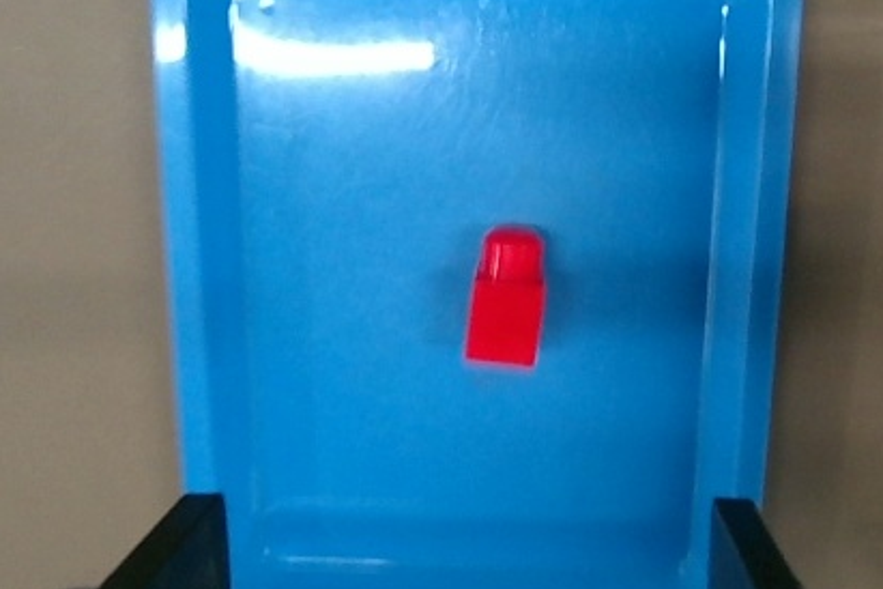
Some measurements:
> Compared with the jaws, is the blue tray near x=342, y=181 on the left or the right?
left
> Find the left/right offset of the red block relative to the tips of the gripper.
0.006 m right
> Forward distance along the tool axis, fingertips to the red block?
0.192 m
> Find the gripper-frame vertical offset from the pointing axis to the blue tray.
0.066 m up
